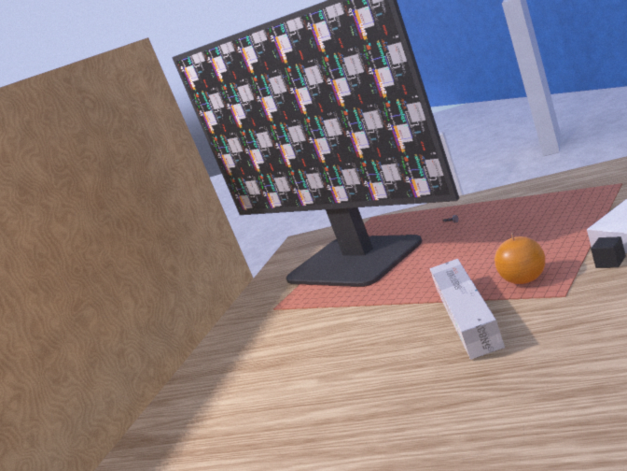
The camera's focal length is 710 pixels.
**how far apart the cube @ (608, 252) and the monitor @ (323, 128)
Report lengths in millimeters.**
Roughly 483 millimetres

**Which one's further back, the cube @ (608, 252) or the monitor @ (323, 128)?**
The monitor

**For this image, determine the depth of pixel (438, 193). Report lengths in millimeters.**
Roughly 1055 millimetres

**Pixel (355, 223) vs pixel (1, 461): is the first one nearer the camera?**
Nope

